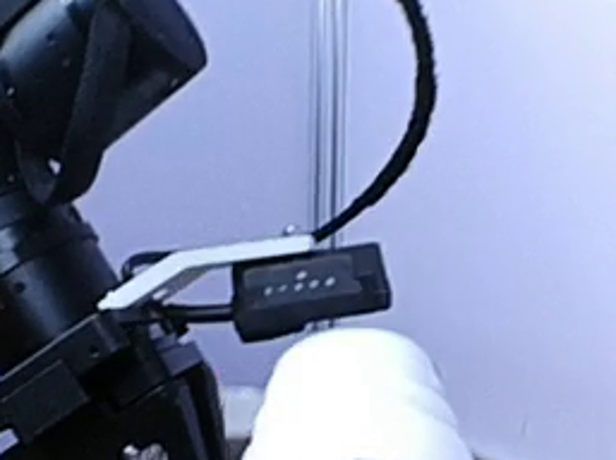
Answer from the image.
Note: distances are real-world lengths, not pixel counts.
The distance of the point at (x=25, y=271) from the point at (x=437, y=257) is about sixty-seven centimetres.
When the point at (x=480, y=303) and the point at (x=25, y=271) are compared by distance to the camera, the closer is the point at (x=25, y=271).
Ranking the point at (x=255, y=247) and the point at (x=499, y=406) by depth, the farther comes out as the point at (x=499, y=406).
